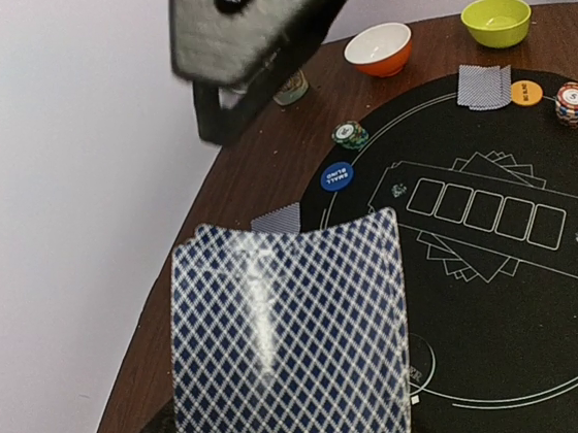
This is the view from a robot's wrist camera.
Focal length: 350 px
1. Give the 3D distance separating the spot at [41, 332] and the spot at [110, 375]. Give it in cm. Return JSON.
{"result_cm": 14.9}
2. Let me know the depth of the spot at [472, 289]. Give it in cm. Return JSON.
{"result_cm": 29.3}
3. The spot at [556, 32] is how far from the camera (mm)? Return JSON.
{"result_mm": 380}
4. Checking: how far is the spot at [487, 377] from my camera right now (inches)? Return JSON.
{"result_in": 9.5}
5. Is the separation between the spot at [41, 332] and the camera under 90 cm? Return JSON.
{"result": true}
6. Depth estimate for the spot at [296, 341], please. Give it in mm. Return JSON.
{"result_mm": 78}
